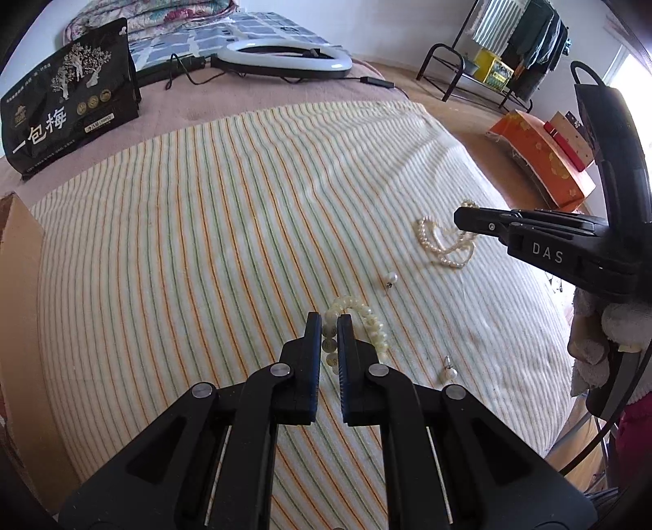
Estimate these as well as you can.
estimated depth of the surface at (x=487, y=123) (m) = 1.402
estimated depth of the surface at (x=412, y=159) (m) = 0.265
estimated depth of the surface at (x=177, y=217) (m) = 0.167
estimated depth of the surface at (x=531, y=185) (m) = 1.106
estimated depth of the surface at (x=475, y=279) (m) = 0.207
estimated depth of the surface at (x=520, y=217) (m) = 0.140
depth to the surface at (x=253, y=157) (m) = 0.211
